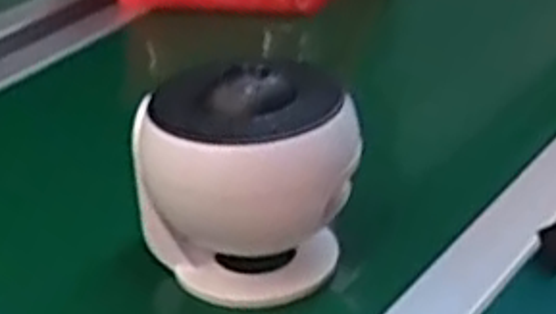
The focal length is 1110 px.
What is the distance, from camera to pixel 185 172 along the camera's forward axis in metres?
0.559

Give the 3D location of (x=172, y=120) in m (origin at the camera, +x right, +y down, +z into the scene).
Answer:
(-0.055, -0.019, 0.578)

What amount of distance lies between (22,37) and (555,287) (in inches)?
24.52

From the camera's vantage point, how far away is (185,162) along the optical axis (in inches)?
21.84

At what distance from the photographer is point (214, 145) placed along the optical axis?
1.776 ft

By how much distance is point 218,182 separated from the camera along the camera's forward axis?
558 mm

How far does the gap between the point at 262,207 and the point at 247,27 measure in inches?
16.53

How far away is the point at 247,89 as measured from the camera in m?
0.579

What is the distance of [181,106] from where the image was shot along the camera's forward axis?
589 millimetres

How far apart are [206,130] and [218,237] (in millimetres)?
66

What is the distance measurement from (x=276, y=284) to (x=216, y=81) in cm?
11.5

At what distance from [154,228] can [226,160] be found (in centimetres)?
9.7

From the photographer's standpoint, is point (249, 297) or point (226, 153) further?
point (249, 297)

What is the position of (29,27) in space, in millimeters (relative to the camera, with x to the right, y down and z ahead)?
(-232, -121, 1030)

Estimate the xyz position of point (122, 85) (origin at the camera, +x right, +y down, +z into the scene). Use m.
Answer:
(-0.129, -0.059, 0.910)

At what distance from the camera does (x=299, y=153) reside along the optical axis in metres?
0.540

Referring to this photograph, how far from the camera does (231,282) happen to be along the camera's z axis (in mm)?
610

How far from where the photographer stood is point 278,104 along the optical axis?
56.9 centimetres

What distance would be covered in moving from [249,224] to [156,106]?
0.082 metres
